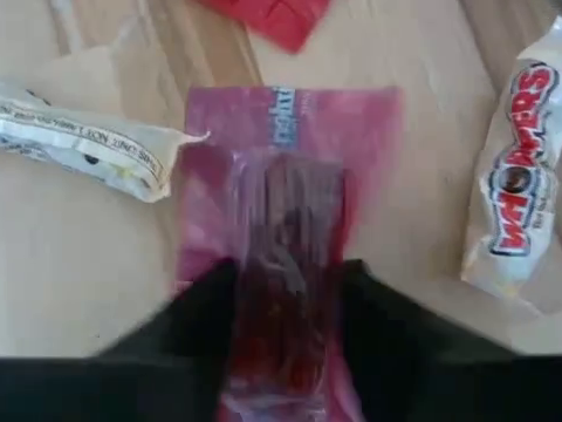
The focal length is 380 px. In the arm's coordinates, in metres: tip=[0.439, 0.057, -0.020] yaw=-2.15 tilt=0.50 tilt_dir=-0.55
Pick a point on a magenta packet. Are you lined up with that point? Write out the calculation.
Magenta packet: pixel (279, 223)
Where the gripper would land: (284, 276)
Gap right in the image ≈ -0.003 m
Gap up in the image ≈ 0.014 m
Image right, in the arm's axes = (cos(yaw), sin(yaw)) = (cos(-2.15), sin(-2.15)) = (-0.547, -0.837)
Image up, in the arm's axes = (-sin(yaw), cos(yaw)) = (0.837, -0.547)
Move = gap right × image right + gap up × image up = -0.003 × (-0.547, -0.837) + 0.014 × (0.837, -0.547) = (0.013, -0.005) m
Target = tip + move = (0.439, 0.057) + (0.013, -0.005) = (0.452, 0.052) m
Length of the move = √(0.013² + (-0.005)²) = 0.014 m
Lined up (within 0.02 m)? 0.014 < 0.02, so yes
